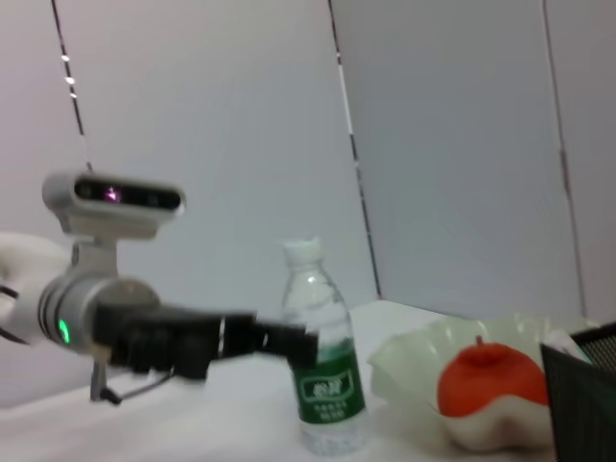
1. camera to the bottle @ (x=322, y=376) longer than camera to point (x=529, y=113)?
No
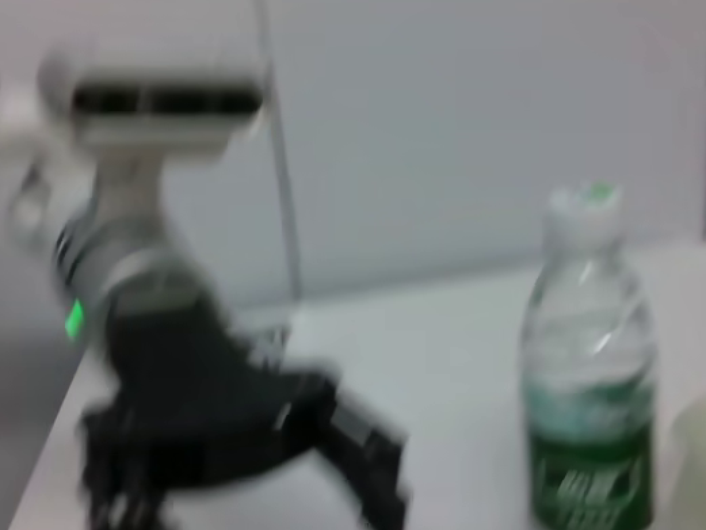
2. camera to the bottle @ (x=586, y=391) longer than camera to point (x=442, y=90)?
No
